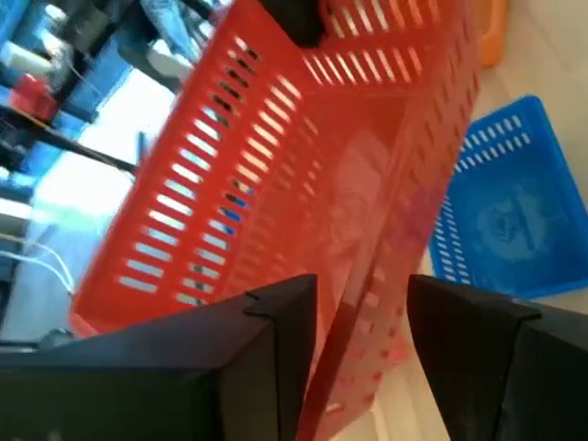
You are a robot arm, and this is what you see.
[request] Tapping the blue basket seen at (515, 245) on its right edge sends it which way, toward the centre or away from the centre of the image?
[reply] toward the centre
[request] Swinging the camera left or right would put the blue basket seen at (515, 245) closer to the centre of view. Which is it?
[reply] right
